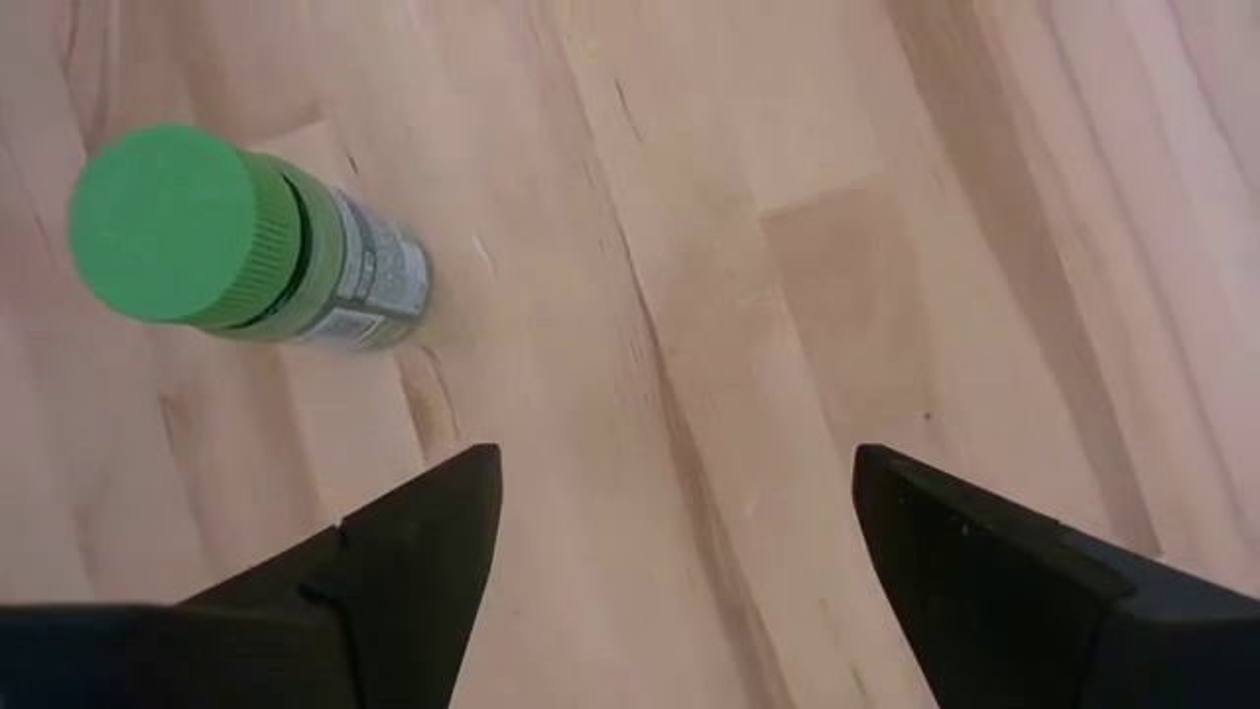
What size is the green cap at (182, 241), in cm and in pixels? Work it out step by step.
True size ≈ 4.1 cm
Edges: (174, 321), (194, 129)
Size in the image = √((194 - 174)² + (321 - 129)²) = 193 px
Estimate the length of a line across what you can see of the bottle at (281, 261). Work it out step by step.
True size ≈ 9.6 cm
Edges: (73, 192), (422, 308)
Size in the image = √((422 - 73)² + (308 - 192)²) = 368 px
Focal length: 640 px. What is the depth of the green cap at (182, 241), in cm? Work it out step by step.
Distance from the camera = focal length × true size / size in the image = 640 × 4.1 / 193 = 13.6 cm
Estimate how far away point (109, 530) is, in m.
0.230
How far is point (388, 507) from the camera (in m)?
0.079
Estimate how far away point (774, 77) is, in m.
0.221
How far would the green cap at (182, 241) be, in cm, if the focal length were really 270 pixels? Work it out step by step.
Distance from the camera = focal length × true size / size in the image = 270 × 4.1 / 193 = 5.7 cm
